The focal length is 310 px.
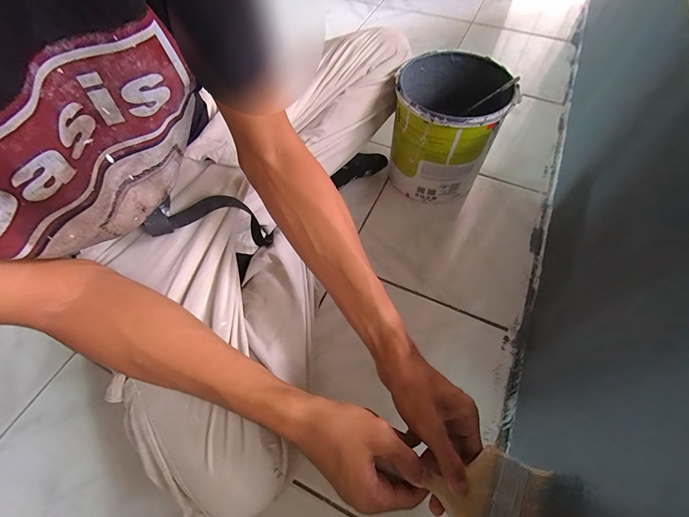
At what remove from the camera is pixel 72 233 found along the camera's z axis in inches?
10.89

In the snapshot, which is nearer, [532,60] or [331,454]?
[331,454]

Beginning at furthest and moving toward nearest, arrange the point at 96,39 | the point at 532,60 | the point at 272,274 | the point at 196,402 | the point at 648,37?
the point at 532,60 → the point at 648,37 → the point at 272,274 → the point at 196,402 → the point at 96,39

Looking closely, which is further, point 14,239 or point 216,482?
point 216,482

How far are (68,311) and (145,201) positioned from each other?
0.13m

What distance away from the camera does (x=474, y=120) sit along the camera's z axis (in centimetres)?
43.1

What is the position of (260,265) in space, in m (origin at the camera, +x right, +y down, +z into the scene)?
(-0.118, 0.010, 0.442)

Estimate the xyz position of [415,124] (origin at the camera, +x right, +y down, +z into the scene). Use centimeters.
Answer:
(11.0, -20.5, 47.1)

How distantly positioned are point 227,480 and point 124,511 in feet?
0.69

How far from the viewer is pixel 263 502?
0.30m

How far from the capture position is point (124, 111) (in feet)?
0.82

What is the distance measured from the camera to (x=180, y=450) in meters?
0.30

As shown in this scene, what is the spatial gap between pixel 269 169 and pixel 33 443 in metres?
0.49

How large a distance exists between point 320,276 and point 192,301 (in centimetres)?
15.6

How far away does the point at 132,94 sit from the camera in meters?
0.24

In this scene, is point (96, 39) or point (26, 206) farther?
point (26, 206)

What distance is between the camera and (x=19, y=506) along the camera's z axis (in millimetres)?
387

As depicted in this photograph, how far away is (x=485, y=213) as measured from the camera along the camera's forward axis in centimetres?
59.1

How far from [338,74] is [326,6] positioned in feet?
2.71

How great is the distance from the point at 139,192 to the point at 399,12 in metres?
1.08

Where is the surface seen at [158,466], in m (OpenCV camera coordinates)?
(-0.186, 0.209, 0.314)

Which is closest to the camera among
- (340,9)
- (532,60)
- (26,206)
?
(26,206)

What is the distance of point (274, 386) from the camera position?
27.7 cm
